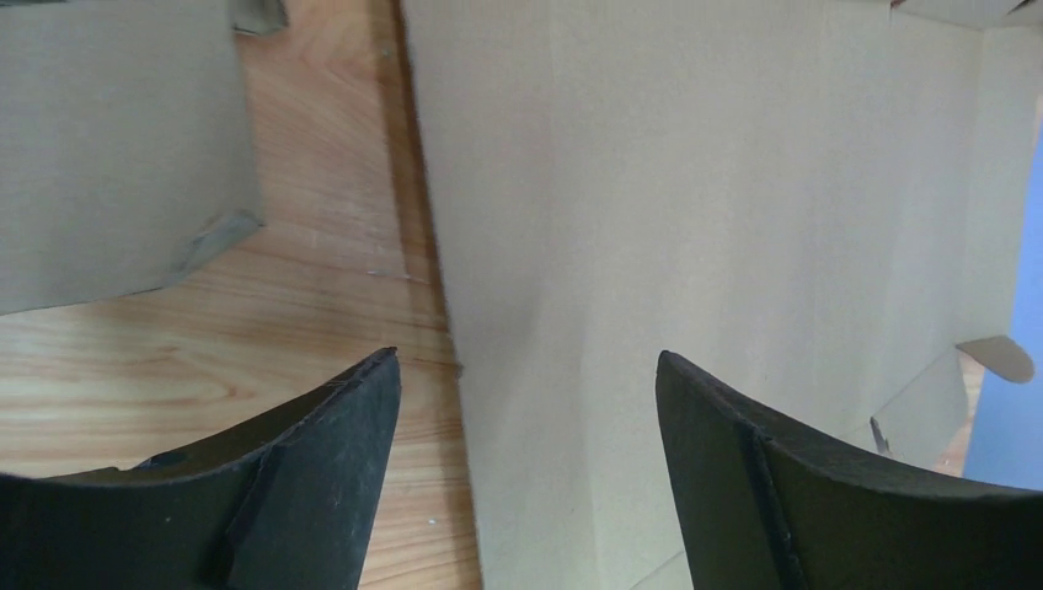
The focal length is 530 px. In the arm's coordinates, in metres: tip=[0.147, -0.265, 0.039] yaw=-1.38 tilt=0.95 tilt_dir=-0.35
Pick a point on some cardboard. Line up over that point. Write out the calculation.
Cardboard: pixel (132, 191)
Going straight down, the gripper lands at: (465, 341)
Offset right in the image ≈ -0.087 m
Offset up in the image ≈ 0.043 m
Image right, in the arm's axes = (cos(yaw), sin(yaw)) = (cos(-1.38), sin(-1.38)) = (0.190, -0.982)
Image up, in the arm's axes = (-sin(yaw), cos(yaw)) = (0.982, 0.190)
Move = offset right × image right + offset up × image up = -0.087 × (0.190, -0.982) + 0.043 × (0.982, 0.190) = (0.026, 0.094) m
New position = tip + move = (0.147, -0.265) + (0.026, 0.094) = (0.173, -0.171) m
Distance to move = √(0.026² + 0.094²) = 0.098 m
Lined up to begin with (within 0.02 m)? 0.098 ≥ 0.02, so no
